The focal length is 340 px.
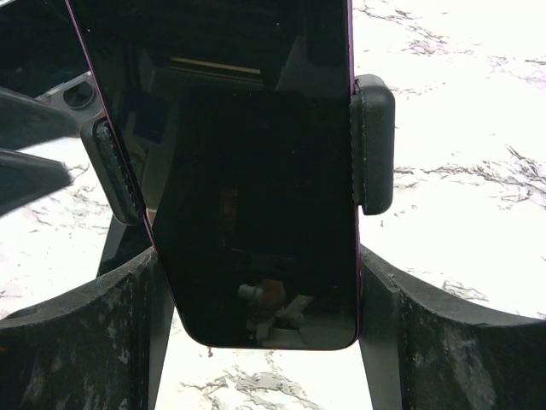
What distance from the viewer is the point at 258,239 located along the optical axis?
0.359 feet

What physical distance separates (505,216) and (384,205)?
11.11 inches

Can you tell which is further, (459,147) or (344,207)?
(459,147)

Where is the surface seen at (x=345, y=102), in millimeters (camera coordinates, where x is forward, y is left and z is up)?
(88, -18, 28)

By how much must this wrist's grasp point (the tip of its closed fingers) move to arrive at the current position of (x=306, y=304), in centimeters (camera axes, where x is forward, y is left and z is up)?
(-2.9, -1.7, -1.5)

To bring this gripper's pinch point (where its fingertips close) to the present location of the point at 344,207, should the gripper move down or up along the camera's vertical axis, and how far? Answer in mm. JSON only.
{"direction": "up", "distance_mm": 19}

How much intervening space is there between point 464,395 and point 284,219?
63mm

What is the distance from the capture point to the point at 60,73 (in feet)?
1.013

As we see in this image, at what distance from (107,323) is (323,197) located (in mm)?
68

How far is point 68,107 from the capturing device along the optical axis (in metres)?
0.368

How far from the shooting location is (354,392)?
278 millimetres

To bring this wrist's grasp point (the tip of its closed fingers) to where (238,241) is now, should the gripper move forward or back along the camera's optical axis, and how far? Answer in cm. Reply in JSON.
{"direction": "back", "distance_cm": 3.9}

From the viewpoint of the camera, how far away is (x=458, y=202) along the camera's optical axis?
0.318 metres

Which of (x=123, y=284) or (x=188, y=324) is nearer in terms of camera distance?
(x=123, y=284)

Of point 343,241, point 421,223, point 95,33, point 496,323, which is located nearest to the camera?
point 496,323

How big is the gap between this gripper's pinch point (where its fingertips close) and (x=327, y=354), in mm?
183

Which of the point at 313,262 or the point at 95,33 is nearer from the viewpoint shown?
the point at 95,33

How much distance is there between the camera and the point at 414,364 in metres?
0.076

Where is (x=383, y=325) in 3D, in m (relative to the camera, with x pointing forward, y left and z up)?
(0.098, -0.032, -0.035)

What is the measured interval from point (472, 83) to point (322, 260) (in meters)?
0.345

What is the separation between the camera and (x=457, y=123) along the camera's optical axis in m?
0.341

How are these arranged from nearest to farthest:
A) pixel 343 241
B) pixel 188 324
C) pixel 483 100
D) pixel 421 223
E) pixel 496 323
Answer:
pixel 496 323 < pixel 343 241 < pixel 188 324 < pixel 421 223 < pixel 483 100

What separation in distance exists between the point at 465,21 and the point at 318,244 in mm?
405

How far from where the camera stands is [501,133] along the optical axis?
0.335m

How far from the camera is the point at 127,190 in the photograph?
10.2 cm

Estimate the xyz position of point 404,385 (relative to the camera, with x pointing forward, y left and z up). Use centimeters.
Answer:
(8.2, -3.2, -4.4)
